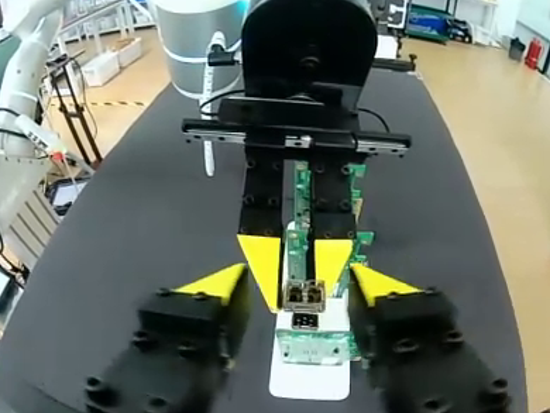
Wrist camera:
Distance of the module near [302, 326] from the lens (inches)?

6.5

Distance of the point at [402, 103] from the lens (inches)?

23.4

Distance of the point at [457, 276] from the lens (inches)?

12.7

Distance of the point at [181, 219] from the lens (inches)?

16.6

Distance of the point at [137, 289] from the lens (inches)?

13.6

